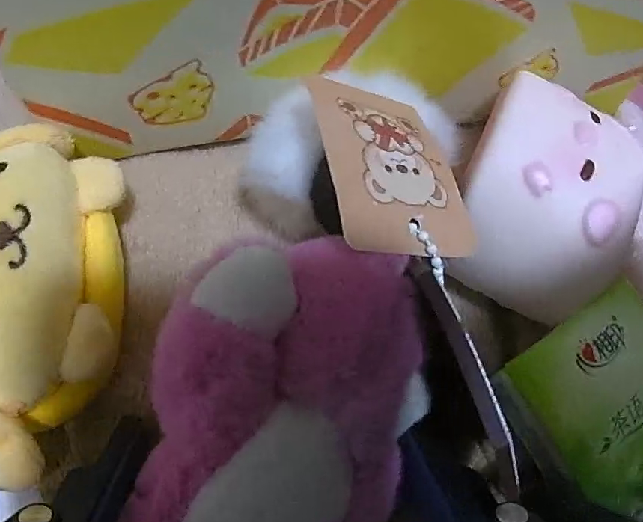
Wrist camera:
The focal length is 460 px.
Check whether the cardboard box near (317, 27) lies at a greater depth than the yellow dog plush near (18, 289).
yes
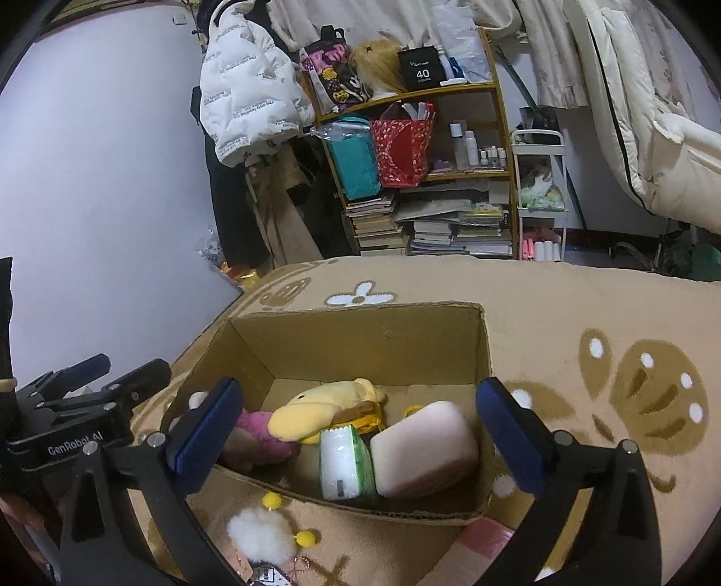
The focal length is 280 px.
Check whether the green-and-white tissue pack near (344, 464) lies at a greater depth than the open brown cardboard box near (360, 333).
no
